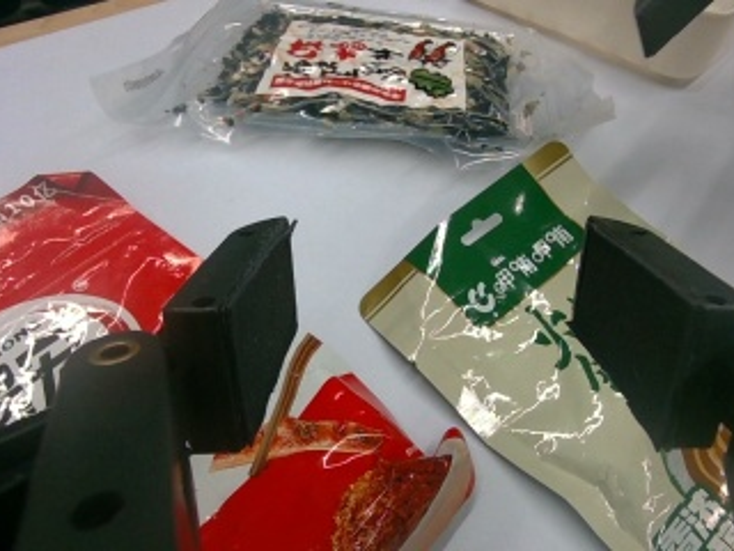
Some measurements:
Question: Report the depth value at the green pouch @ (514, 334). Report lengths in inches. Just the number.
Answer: 7.6

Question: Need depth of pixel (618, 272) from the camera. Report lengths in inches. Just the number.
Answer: 3.5

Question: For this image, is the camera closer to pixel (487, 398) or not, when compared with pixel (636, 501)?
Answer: no

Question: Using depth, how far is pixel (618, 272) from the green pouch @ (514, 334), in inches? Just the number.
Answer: 4.3

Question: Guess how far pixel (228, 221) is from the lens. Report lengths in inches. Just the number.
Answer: 9.3

